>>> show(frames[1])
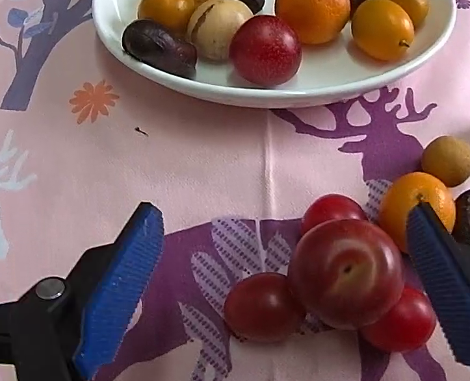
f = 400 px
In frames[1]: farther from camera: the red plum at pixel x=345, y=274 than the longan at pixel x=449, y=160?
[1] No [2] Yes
1
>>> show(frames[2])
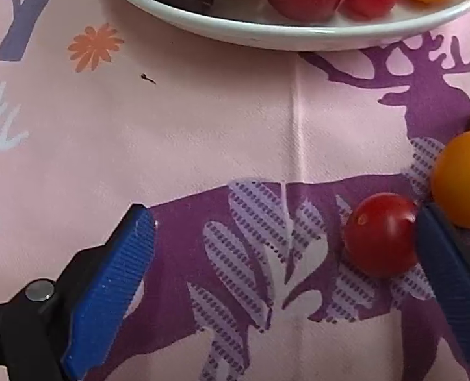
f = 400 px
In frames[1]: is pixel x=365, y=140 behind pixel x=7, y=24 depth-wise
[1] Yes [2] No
2
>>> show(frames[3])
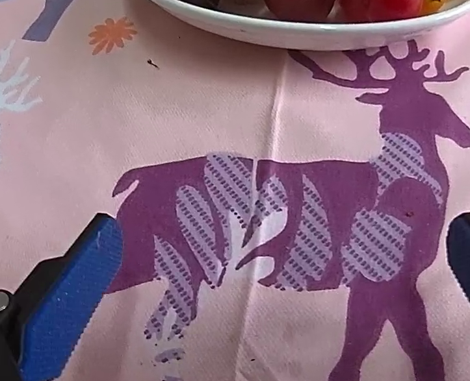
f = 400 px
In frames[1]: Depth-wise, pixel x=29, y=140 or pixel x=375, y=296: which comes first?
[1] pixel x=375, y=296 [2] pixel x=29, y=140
1
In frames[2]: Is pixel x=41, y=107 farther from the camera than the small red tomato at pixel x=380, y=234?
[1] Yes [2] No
1
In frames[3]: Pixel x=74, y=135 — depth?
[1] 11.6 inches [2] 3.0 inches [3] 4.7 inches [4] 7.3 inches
4
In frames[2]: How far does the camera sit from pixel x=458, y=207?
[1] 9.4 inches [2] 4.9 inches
2
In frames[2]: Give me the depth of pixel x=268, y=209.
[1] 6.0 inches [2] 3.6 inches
1
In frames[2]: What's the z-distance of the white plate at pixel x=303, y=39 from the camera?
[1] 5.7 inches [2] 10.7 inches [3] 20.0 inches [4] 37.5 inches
1
